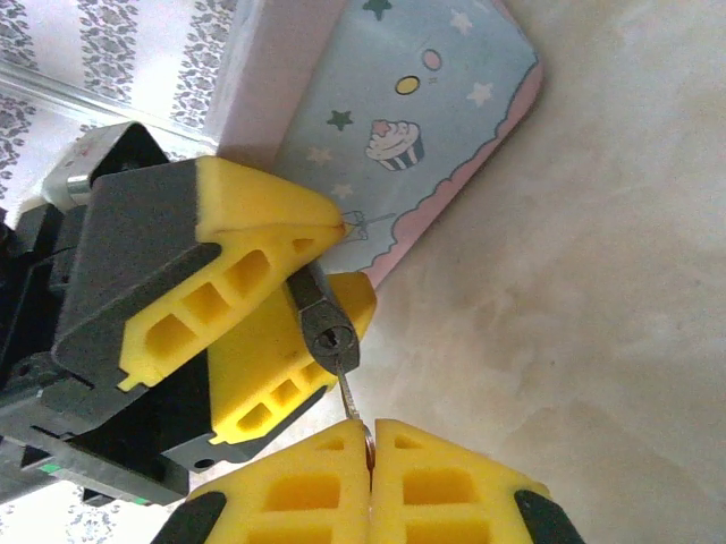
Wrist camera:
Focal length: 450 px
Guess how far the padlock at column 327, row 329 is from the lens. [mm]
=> Estimated at 113 millimeters.
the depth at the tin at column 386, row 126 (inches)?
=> Somewhere near 4.9 inches.
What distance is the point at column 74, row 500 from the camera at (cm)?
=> About 65.7 centimeters from the camera.
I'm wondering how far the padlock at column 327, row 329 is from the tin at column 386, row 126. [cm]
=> Approximately 5.8 centimeters.
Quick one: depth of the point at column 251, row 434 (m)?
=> About 0.137 meters.
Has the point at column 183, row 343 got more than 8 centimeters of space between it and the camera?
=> yes
